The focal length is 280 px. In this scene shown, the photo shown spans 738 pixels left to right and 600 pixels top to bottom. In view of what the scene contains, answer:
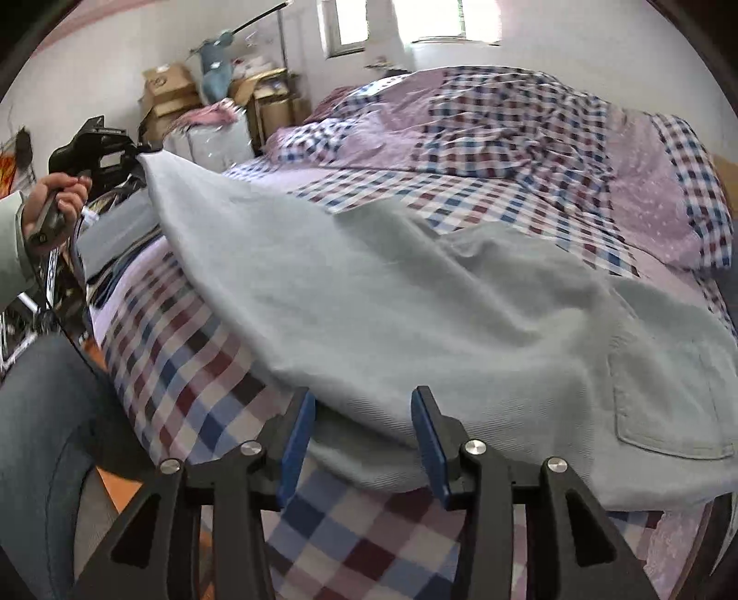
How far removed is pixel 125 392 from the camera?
0.861 ft

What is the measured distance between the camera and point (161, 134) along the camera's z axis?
42.56 inches

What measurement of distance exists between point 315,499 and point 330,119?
1.097 meters

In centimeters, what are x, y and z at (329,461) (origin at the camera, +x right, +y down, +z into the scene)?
(-2.0, 8.3, 15.3)

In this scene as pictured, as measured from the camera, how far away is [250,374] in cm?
22.2

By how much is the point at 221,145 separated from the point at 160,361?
1.375m

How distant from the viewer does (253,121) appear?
4.044ft

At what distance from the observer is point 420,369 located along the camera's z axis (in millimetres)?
180

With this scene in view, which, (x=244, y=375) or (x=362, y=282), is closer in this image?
(x=244, y=375)

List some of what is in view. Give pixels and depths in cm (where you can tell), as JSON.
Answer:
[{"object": "checked bed sheet", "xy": [193, 391], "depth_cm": 21.8}, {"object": "back pocket", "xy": [669, 400]}]

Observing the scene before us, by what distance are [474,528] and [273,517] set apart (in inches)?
6.18

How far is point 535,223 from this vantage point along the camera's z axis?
0.401 meters

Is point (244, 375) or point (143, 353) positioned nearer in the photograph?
point (244, 375)

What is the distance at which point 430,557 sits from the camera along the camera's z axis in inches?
4.68

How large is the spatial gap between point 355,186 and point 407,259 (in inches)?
14.99

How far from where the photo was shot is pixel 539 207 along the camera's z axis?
457mm

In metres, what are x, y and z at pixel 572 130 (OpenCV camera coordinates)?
(0.593, -0.539, 0.500)

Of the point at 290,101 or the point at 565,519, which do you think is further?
the point at 290,101
